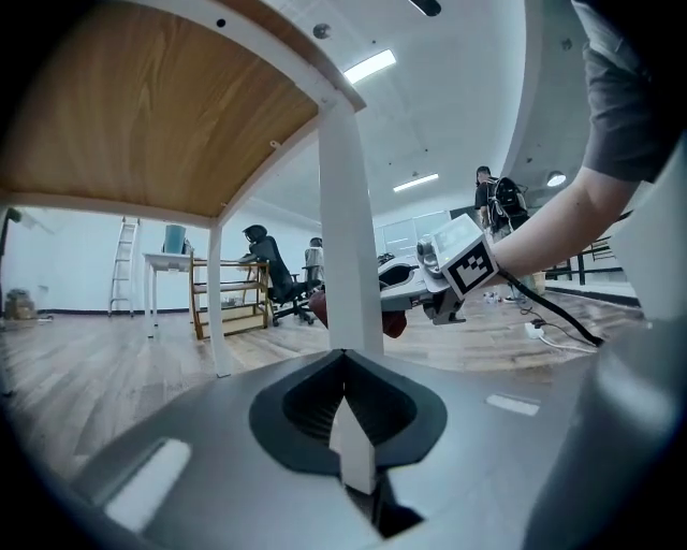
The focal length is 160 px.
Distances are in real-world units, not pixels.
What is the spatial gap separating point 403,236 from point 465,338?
4630 millimetres

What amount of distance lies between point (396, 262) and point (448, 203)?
5.360 m

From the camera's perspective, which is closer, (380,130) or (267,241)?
(267,241)

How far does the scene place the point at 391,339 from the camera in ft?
3.175

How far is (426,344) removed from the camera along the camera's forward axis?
0.813 m

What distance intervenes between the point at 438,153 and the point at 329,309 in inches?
208.66

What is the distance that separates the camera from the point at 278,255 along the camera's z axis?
1.522m

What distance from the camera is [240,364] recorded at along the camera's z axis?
0.697 m

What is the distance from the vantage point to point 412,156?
365.4 cm

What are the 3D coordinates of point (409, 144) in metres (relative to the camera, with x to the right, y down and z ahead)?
(1.700, -3.219, 3.278)

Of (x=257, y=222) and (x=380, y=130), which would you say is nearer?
(x=380, y=130)

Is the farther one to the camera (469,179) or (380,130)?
(469,179)

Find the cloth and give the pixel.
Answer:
[394,321]

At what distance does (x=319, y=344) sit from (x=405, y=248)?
15.048ft

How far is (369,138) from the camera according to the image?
314.7cm

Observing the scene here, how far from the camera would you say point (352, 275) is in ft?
0.586

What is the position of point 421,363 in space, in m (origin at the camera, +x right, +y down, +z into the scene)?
(0.347, 0.400, 0.612)

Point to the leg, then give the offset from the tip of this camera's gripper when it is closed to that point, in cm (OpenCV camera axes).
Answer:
(349,248), offset (0.1, -8.0, 7.2)

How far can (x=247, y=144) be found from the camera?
0.295 meters
